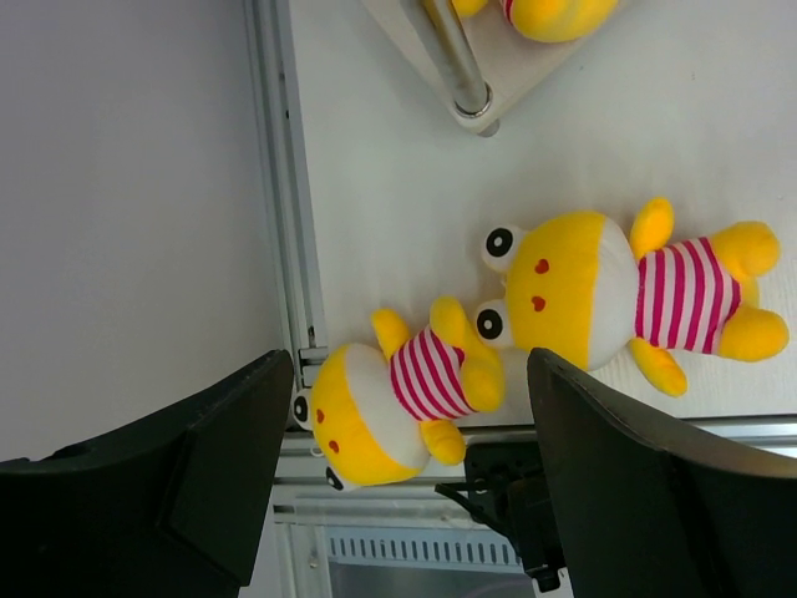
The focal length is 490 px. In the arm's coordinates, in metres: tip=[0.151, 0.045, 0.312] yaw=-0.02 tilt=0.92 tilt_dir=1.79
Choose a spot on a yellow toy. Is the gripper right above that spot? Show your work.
Yellow toy: at (590, 292)
Where the gripper would land: (506, 328)
Offset right in the picture ≈ 0.061 m
Offset up in the picture ≈ 0.027 m
Picture right, in the arm's axes = (cos(yaw), sin(yaw)) = (cos(-0.02), sin(-0.02)) = (1.000, -0.020)
Picture up, in the arm's axes = (-sin(yaw), cos(yaw)) = (0.020, 1.000)
Move = offset right * picture right + offset up * picture up = 0.061 * (1.000, -0.020) + 0.027 * (0.020, 1.000) = (0.062, 0.026) m
Goal = tip + move = (0.151, 0.045) + (0.062, 0.026) = (0.213, 0.071) m
Length of the move = sqrt(0.062^2 + 0.026^2) = 0.067 m
Lined up (within 0.02 m)? 0.067 >= 0.02, so no
